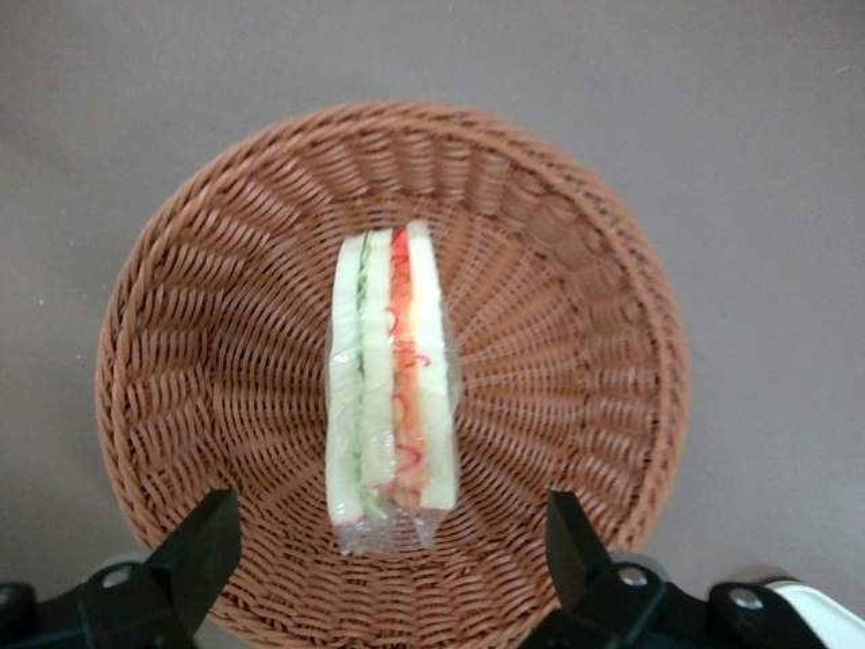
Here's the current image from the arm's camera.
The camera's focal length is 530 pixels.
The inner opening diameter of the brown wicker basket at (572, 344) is 26.4 cm.
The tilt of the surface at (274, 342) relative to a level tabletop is 1 deg.
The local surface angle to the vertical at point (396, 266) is 45 deg.
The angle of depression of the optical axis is 84 deg.
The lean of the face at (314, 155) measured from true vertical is 30 deg.
